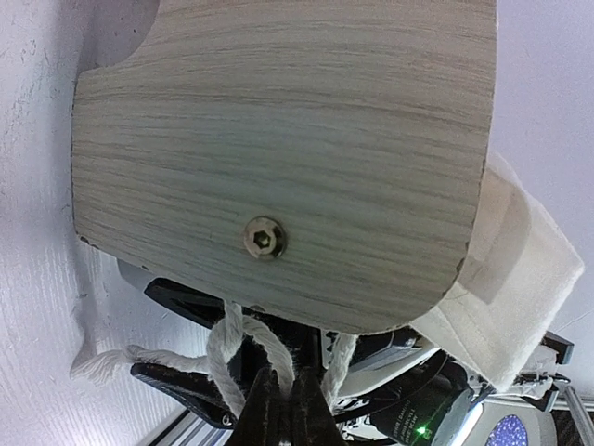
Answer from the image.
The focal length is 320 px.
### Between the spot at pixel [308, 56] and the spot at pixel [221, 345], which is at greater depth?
the spot at pixel [221, 345]

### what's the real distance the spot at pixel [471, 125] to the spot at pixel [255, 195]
around 5.7 centimetres

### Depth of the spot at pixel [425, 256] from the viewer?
around 7.1 centimetres

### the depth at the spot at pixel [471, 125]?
around 6.1 centimetres

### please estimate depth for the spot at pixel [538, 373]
around 26.6 centimetres

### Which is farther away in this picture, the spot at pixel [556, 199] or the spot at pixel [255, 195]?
the spot at pixel [556, 199]

